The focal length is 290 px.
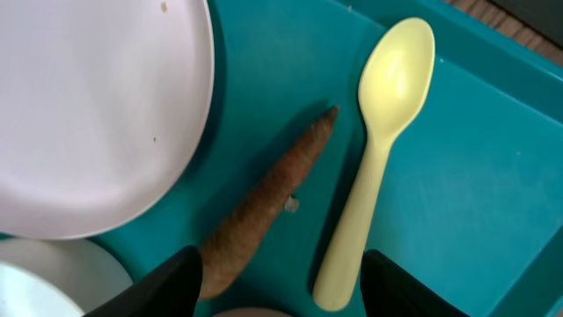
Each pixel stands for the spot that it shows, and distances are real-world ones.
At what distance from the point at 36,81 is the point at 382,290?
0.191 m

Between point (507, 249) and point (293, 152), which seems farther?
point (507, 249)

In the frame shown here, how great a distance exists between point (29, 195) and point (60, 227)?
0.028 meters

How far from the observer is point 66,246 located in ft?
0.501

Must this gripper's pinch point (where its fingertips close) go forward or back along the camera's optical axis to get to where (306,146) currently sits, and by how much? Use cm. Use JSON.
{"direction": "forward", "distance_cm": 4.4}

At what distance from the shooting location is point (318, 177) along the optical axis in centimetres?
15.7

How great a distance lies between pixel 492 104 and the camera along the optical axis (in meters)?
0.145

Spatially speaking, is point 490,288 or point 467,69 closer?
point 467,69

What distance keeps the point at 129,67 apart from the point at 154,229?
9.2 centimetres

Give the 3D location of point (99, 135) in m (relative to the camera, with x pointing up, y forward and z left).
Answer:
(0.013, 0.155, 0.100)

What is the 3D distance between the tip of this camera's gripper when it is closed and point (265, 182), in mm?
55

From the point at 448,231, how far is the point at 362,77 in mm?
99

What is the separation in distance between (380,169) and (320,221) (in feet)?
0.148

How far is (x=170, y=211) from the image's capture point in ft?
0.548

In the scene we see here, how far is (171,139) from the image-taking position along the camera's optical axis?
0.493 ft

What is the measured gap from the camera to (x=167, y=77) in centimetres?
14.5

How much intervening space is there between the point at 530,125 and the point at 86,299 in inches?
9.34

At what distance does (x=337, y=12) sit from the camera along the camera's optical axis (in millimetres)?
140

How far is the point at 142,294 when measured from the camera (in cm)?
6.2

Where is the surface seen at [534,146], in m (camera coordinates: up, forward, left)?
(0.007, 0.149, -0.132)

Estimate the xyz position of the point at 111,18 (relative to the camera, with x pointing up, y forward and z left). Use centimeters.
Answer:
(7.0, 14.1, 8.6)

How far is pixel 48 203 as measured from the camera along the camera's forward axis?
158mm

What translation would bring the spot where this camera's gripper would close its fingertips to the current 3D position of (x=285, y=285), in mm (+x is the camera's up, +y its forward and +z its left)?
(-43, 78, -3)

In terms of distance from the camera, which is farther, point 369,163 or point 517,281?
point 517,281

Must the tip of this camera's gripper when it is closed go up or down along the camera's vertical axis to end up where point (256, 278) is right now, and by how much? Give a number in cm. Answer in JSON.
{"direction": "down", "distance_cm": 3.9}
